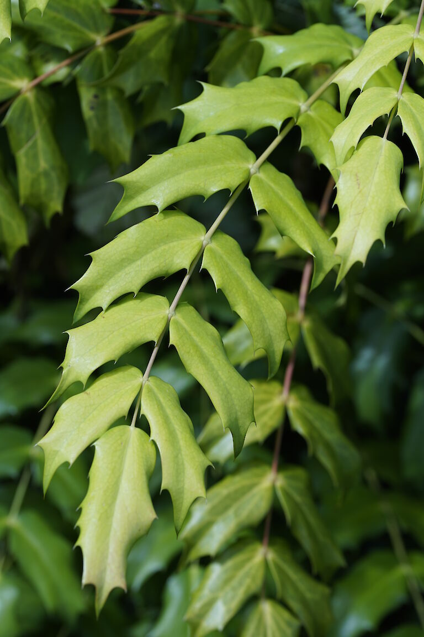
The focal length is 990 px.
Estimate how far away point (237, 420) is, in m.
0.498
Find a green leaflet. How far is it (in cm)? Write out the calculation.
Position in the image: (120, 510)
Edge pixels: (97, 612), (130, 427)
Span in the image = √((130 − 97)² + (612 − 427)²) = 188 px
Physical span ≈ 9.0 cm
Distance = focal length × physical span ÷ span in the image = 990 × 9.0 ÷ 188 = 47.4 cm
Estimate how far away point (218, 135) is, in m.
0.547
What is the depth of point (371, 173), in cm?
48.8
